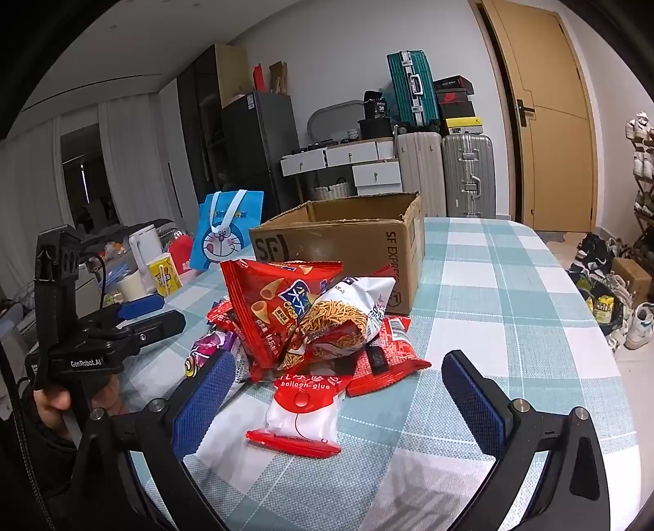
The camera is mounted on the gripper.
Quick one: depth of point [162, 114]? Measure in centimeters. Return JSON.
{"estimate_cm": 217.7}
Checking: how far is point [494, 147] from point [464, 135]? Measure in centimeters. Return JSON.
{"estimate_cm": 55.2}
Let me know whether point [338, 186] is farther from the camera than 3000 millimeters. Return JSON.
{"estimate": false}
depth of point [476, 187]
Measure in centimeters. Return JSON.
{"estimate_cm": 138.2}
